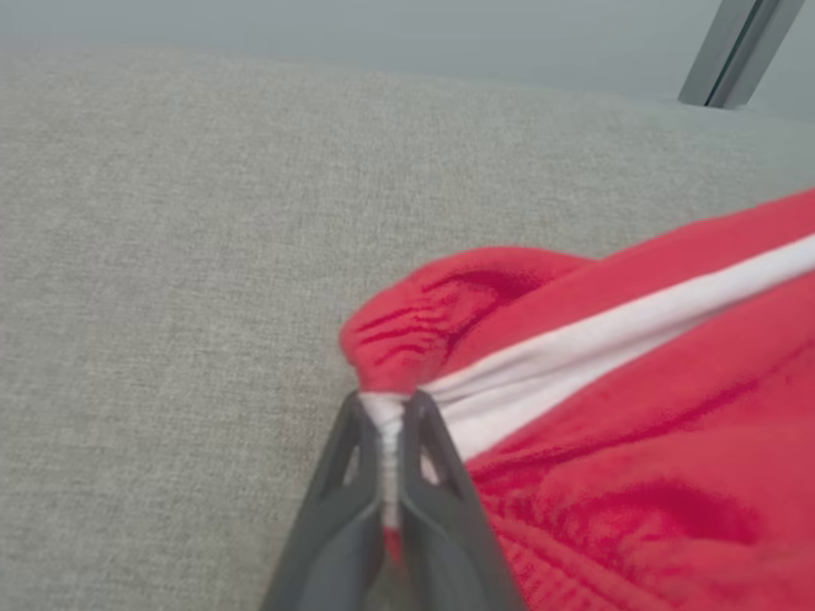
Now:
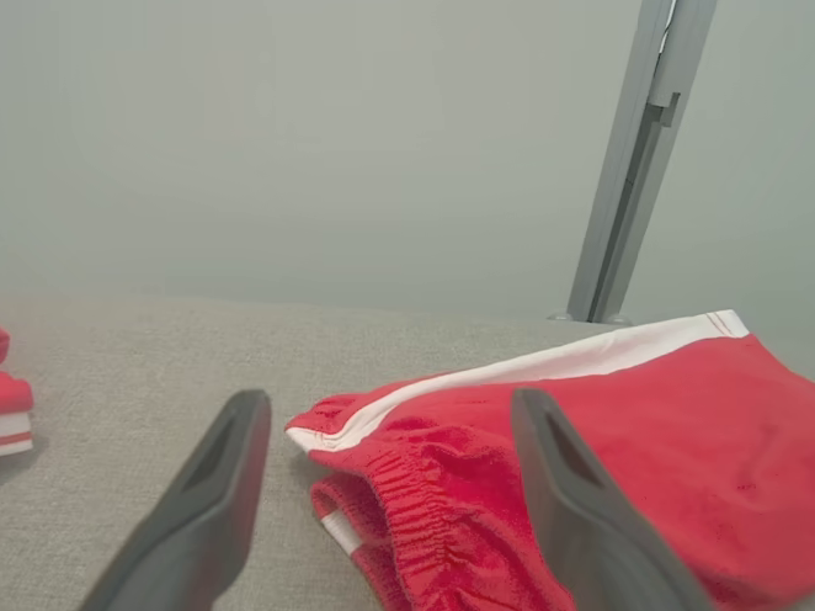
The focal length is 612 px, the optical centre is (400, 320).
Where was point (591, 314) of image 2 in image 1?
[710, 97]
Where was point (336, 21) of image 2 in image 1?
out of view
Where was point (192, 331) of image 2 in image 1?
[151, 104]
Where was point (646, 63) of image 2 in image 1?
out of view
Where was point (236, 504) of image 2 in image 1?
on the gripper
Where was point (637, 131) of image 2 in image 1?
out of view
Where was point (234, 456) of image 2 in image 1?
on the gripper
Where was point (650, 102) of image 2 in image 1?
out of view
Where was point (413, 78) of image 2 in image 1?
out of view
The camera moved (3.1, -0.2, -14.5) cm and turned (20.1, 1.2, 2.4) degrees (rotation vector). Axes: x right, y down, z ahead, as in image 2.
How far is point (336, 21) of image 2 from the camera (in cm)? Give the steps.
Match in image 1: out of view, so can't triangulate
Depth ≈ 58.9 cm
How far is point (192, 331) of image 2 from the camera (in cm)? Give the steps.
Match in image 1: (151, 104)
Lens distortion: small
Without the rotation = (151, 104) rotated by (-20.1, -1.2, -2.4) degrees = (146, 336)
Parallax in x = 146 − 192 = -46 px
Pixels from centre = 146 − 400 = -254 px
Depth = (focal length × move right − pixels from centre × move ahead) / parallax = (612 × 3.1 − (-254) × (-14.5)) / (-46) = (1897.2 − 3683) / (-46) = -1785.8 / (-46) = 38.8 cm
